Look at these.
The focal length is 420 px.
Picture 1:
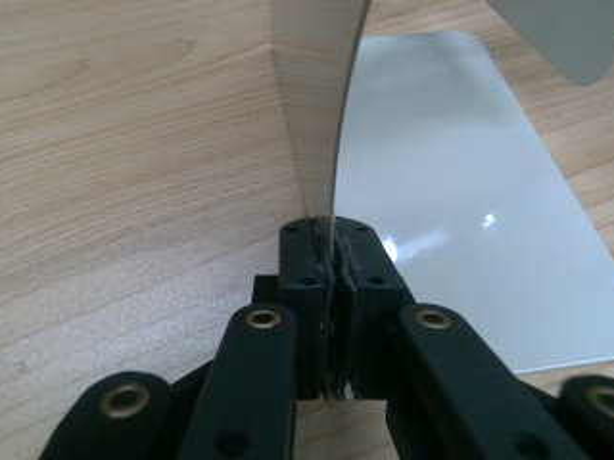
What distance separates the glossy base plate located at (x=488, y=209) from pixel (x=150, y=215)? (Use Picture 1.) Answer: 0.104 m
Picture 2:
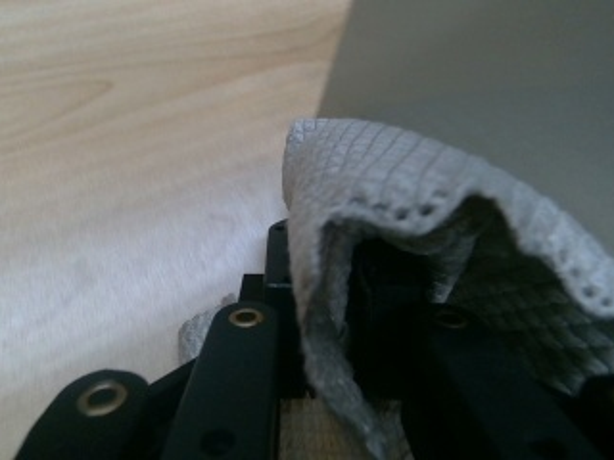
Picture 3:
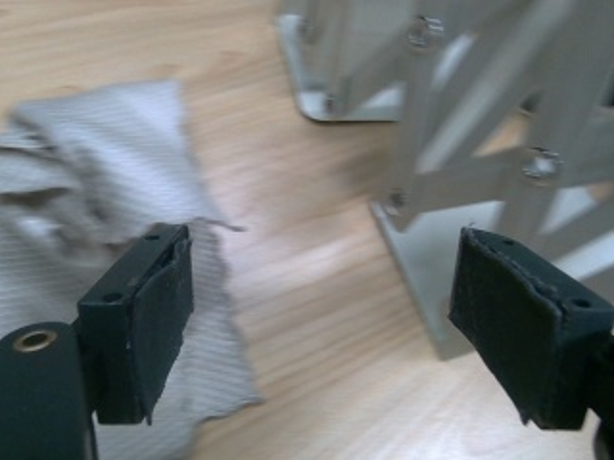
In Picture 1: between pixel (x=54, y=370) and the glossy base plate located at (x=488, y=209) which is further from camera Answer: The glossy base plate located at (x=488, y=209)
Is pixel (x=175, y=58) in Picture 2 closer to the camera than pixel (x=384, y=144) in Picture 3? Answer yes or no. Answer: Yes
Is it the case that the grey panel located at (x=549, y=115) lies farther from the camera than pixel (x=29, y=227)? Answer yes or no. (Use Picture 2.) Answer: Yes
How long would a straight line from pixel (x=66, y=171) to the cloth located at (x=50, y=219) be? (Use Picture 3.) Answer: 0.018 m
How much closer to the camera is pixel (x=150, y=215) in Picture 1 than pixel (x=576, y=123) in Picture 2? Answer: 0.050 m
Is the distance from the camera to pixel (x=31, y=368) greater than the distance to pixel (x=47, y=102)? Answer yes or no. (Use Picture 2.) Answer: No
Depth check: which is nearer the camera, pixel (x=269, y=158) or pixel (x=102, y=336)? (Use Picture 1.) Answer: Pixel (x=102, y=336)
